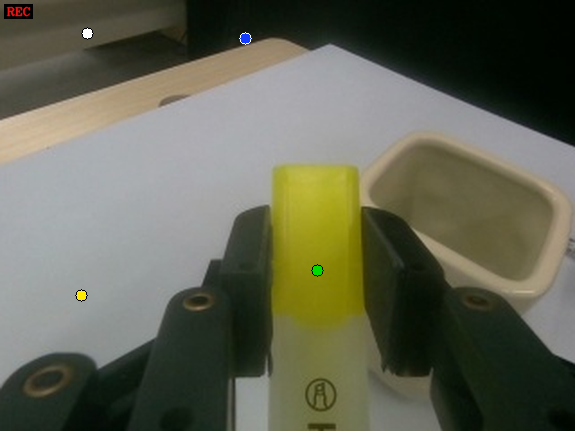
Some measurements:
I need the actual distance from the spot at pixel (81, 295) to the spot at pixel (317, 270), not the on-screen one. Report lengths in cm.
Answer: 19.7 centimeters
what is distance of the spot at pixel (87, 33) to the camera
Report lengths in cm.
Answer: 133.1 centimeters
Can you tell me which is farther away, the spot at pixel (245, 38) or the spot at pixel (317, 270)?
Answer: The spot at pixel (245, 38)
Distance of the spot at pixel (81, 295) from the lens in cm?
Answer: 23.1 centimeters
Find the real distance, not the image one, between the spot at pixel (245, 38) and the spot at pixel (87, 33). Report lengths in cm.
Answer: 54.8 centimeters
